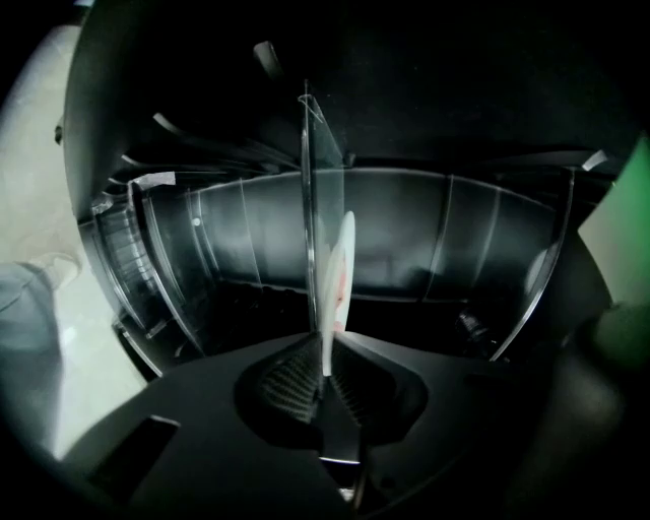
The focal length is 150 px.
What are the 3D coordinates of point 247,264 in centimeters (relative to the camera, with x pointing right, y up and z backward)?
(-21.4, -1.4, -39.1)

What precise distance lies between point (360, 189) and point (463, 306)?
34.5 centimetres

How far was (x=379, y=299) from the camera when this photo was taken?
0.354m

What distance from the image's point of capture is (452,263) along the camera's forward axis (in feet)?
0.938

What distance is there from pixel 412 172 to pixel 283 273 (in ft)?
1.173

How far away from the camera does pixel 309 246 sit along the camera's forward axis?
0.099 m

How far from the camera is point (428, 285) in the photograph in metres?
0.318

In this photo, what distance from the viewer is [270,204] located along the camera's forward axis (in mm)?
309

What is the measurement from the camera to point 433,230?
26.9cm

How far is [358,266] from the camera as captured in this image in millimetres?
336

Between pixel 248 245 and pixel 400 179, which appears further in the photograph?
pixel 248 245

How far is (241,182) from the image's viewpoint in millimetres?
298

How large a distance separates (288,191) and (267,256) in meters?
0.167

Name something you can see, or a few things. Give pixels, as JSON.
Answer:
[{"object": "clear sheet", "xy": [324, 172]}, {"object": "thin white plate", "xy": [339, 273]}]

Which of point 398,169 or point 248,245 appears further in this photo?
point 248,245

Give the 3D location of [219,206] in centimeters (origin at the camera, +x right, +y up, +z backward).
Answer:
(-26.9, 13.4, -33.4)

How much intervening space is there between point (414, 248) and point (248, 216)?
1.238 feet
